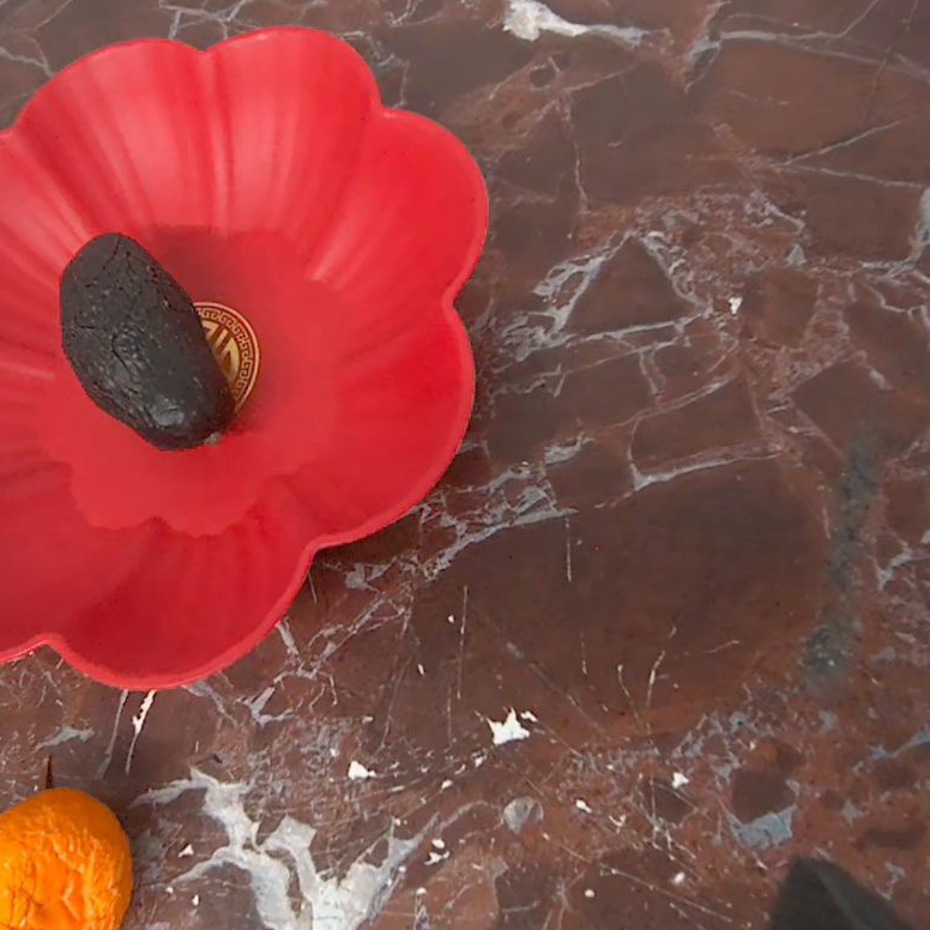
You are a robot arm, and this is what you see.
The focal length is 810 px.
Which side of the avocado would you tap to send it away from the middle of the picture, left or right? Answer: Right.
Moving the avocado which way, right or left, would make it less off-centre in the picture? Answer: Right.
